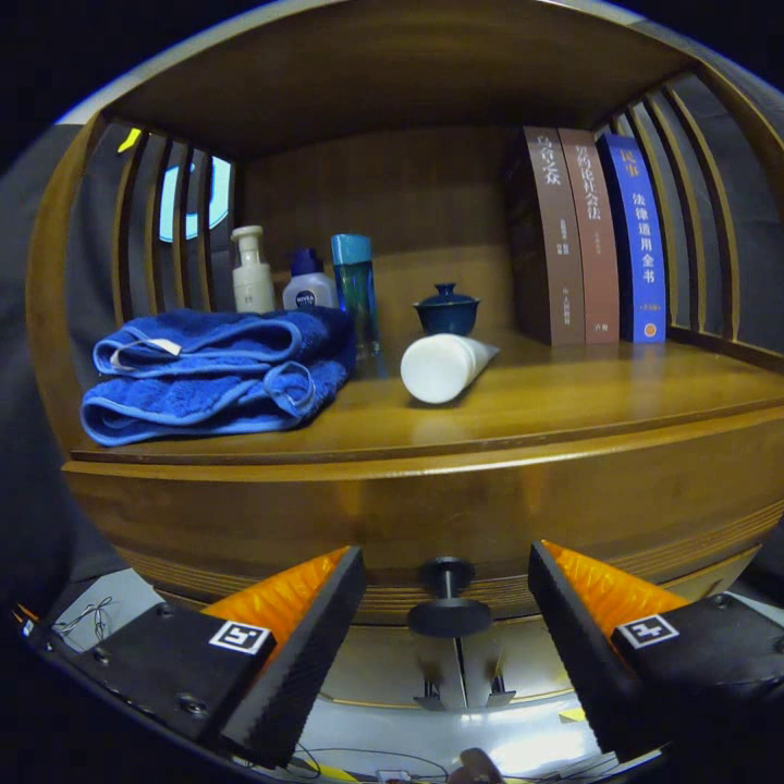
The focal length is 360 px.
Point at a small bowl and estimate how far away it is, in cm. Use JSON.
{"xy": [448, 311], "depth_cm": 34.3}
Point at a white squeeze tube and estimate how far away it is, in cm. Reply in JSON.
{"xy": [448, 357], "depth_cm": 17.5}
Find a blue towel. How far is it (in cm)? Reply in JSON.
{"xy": [210, 395], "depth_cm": 16.0}
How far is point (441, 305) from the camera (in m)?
0.337
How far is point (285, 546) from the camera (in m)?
0.144
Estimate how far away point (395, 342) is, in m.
0.405
